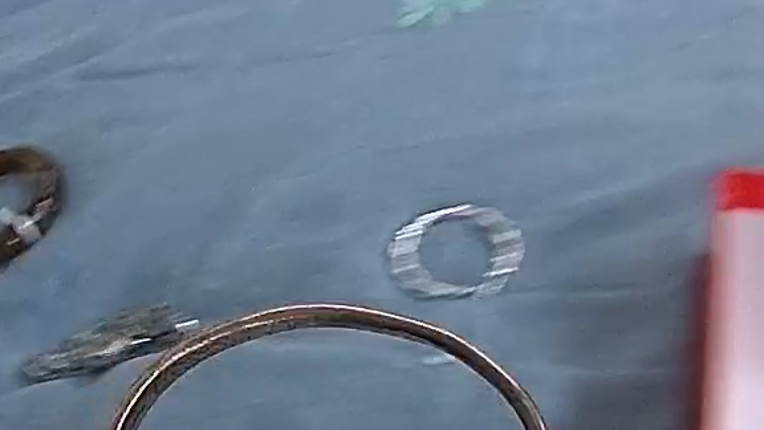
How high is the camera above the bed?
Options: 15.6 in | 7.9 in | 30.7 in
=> 7.9 in
